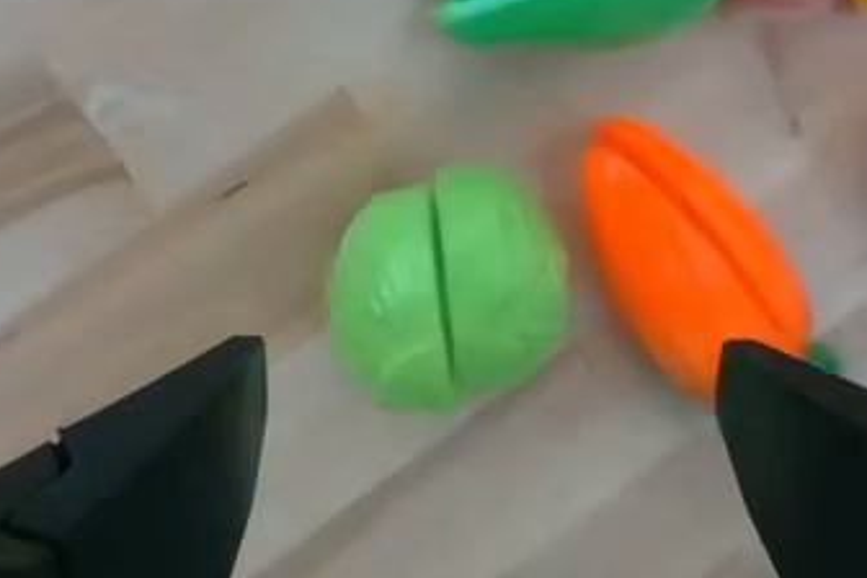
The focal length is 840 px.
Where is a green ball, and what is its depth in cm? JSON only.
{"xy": [450, 267], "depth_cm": 15.9}
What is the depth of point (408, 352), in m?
0.161
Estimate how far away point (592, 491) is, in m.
0.225
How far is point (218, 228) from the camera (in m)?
0.183
